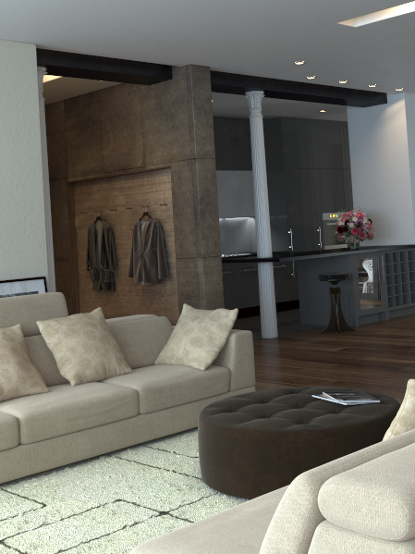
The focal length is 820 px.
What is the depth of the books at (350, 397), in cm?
427.3
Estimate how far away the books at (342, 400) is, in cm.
426.7
